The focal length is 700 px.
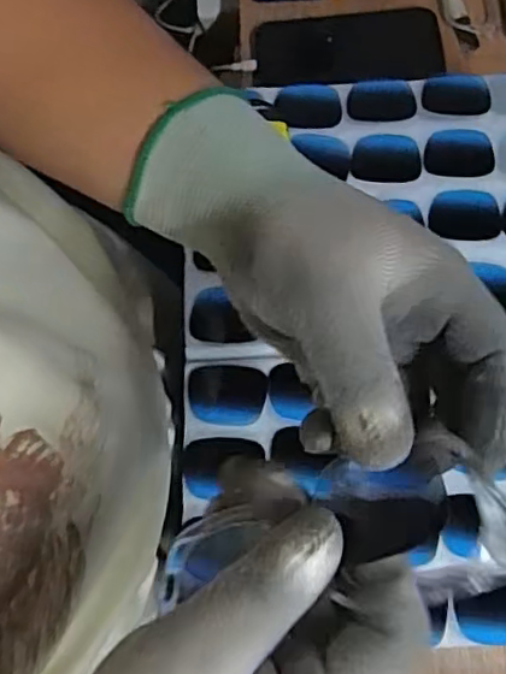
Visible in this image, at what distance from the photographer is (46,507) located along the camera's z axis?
1.073 ft

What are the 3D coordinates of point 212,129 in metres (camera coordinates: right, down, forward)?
(-0.015, -0.083, 0.278)

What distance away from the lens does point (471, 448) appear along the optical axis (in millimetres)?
220

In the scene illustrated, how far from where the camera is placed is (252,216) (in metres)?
0.25

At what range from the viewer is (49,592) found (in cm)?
33.4

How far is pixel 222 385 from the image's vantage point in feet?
1.50

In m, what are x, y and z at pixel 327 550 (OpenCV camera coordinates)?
(0.024, 0.065, 0.222)

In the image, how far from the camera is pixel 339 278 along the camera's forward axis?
0.23 metres

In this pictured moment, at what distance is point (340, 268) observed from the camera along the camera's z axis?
0.23 meters

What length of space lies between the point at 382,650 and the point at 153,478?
0.705 ft

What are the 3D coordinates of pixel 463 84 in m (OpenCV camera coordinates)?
(0.154, -0.185, 0.480)

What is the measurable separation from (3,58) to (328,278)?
181 mm

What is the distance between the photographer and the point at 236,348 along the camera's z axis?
46.3 cm

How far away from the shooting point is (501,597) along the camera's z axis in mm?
403
